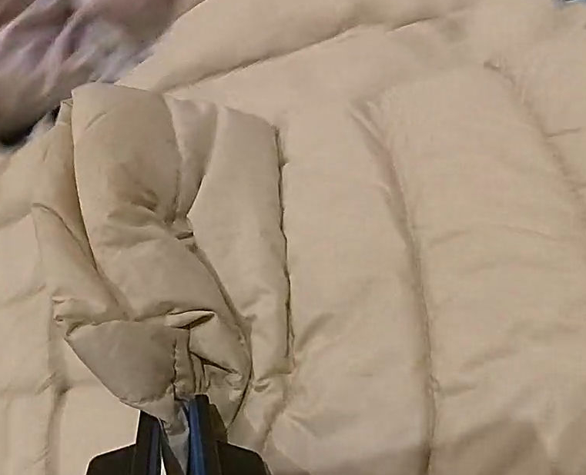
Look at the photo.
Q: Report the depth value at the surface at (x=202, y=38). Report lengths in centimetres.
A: 20.1
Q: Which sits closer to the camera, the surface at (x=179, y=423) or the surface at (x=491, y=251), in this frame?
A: surface at (x=179, y=423)
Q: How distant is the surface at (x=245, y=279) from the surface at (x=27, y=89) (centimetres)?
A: 23.3
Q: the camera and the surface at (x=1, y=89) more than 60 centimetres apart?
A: no
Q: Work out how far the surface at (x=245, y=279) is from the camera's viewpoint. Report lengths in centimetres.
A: 11.2
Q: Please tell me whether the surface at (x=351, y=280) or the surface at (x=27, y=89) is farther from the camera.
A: surface at (x=27, y=89)
